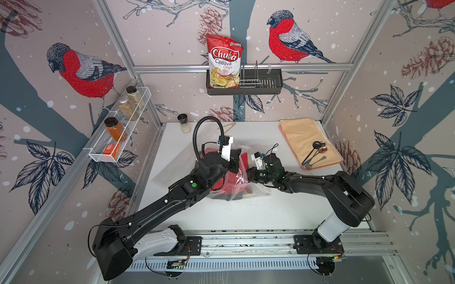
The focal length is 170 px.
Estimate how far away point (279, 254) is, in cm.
72.9
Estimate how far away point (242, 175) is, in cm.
75.1
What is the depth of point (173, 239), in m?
0.61
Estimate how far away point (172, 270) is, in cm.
69.7
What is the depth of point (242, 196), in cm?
86.9
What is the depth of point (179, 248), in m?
0.66
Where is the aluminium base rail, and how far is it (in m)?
(286, 251), 0.739 m
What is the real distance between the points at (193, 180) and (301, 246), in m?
0.56
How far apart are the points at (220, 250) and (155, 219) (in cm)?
42.6
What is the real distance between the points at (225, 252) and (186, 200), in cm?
40.4
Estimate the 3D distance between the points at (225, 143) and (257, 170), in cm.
29.2
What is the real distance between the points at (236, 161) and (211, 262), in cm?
45.3
